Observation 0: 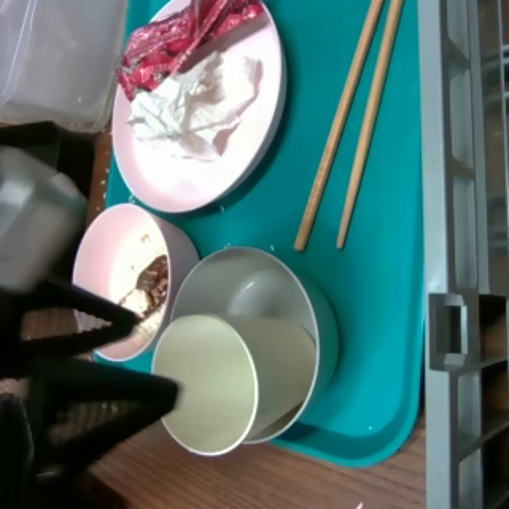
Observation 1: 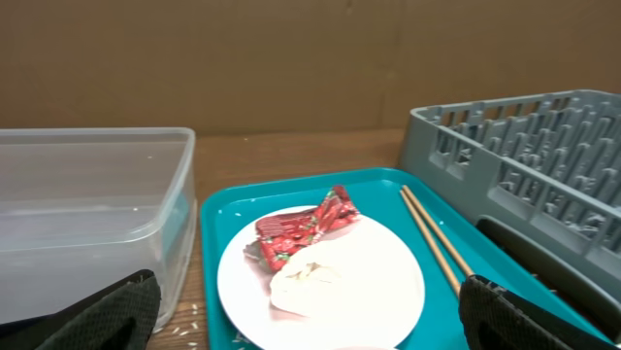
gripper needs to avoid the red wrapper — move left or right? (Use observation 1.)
right

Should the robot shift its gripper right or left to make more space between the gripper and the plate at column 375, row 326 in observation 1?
left

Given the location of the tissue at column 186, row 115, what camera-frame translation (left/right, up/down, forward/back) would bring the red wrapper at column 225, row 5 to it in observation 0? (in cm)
2.9 to the left, 7.9 down, 0.6 forward

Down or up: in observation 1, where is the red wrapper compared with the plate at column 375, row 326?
up

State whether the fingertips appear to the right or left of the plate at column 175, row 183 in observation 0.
right

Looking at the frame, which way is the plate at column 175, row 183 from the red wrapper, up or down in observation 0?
down

